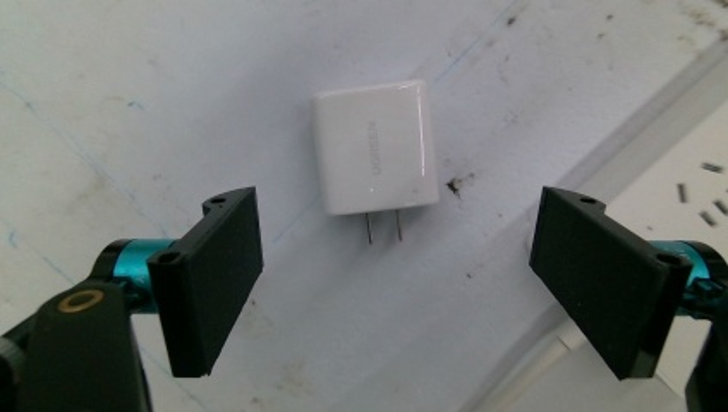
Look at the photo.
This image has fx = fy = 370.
The camera's distance to the point at [426, 60] comes out to 16.5 centimeters.
The point at [510, 246] is at a depth of 17.3 centimeters.
The Euclidean distance from the point at [139, 187] to the point at [426, 60] measures 14.6 centimeters.
The image puts the point at [139, 187] at a depth of 17.7 centimeters.
As the crow flies, the point at [62, 244] to the point at [624, 42] is 27.7 centimeters.
